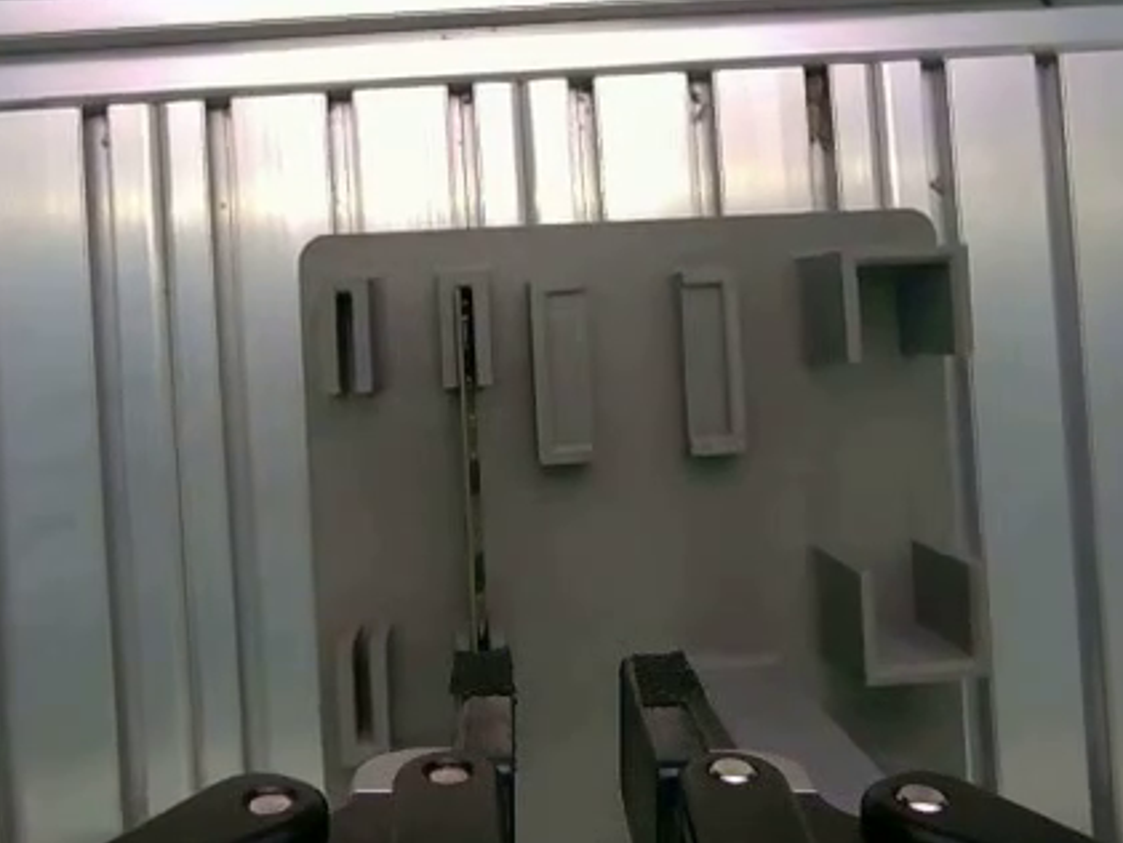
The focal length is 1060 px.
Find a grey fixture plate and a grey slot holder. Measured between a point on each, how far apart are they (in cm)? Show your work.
Grey fixture plate: pixel (716, 396), depth: about 33.1 cm
Grey slot holder: pixel (918, 644), depth: about 31.6 cm
Difference across the image: about 9.4 cm
Depth difference = 33.1 - 31.6 = 1.5 cm
Total distance = sqrt(difference across the image^2 + depth difference^2) = sqrt(9.4^2 + 1.5^2) = 9.5 cm
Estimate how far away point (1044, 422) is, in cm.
35.1
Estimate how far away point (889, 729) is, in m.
0.338
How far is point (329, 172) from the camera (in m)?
0.347
